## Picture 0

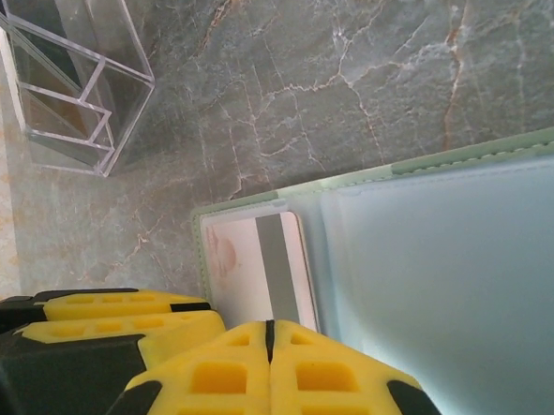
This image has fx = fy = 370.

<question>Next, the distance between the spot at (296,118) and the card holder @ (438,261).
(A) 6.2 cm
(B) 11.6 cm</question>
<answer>A</answer>
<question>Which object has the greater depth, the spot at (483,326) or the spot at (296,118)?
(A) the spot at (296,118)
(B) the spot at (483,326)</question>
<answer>A</answer>
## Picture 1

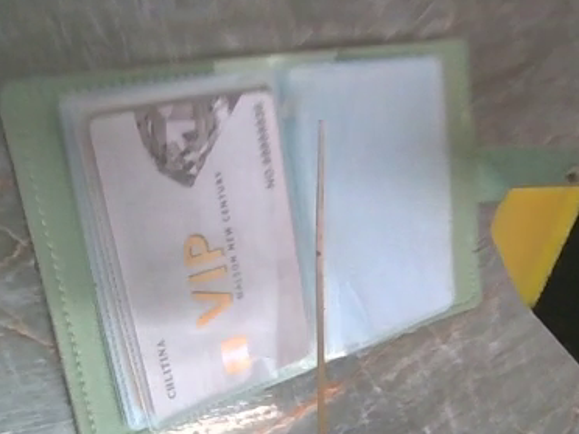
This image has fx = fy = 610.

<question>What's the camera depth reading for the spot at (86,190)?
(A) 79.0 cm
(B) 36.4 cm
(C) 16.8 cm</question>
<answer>C</answer>
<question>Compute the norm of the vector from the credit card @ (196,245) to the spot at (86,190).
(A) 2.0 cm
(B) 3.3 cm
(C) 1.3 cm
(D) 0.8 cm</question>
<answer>B</answer>
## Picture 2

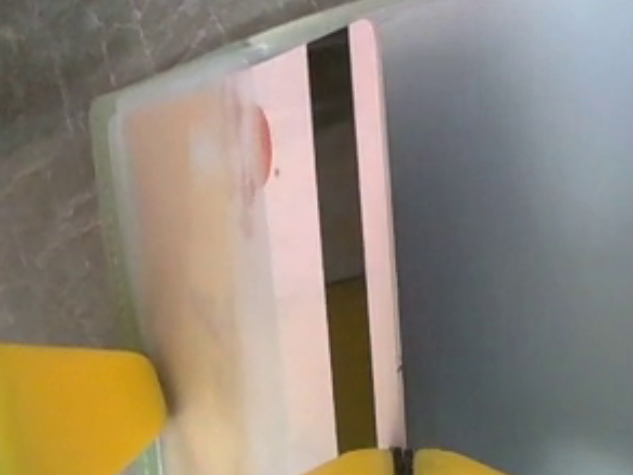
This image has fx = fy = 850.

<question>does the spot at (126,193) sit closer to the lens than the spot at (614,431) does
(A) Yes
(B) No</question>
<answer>B</answer>
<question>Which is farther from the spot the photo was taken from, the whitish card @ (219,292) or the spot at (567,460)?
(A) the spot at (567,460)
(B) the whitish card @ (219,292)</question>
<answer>B</answer>
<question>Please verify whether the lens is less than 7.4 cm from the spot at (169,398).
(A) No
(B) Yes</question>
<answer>A</answer>
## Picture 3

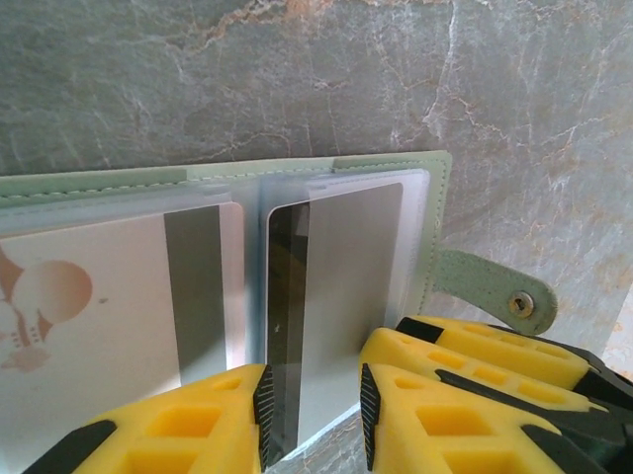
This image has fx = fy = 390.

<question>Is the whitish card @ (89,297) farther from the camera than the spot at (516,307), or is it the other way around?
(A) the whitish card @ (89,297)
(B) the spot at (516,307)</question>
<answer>B</answer>
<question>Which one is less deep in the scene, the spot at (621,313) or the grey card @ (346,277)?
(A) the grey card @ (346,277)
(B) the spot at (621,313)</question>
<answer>A</answer>
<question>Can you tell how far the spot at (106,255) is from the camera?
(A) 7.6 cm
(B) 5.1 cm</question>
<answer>A</answer>
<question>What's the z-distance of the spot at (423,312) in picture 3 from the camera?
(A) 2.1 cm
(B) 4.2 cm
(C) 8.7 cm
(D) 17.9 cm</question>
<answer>D</answer>
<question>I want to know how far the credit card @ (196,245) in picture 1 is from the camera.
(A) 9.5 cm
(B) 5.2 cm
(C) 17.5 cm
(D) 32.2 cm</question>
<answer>C</answer>
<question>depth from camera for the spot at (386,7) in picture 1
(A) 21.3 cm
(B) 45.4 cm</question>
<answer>A</answer>
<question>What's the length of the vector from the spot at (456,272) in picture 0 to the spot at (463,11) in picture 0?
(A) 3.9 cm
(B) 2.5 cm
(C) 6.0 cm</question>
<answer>C</answer>
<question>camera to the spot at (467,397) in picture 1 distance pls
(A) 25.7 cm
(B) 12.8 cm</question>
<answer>A</answer>
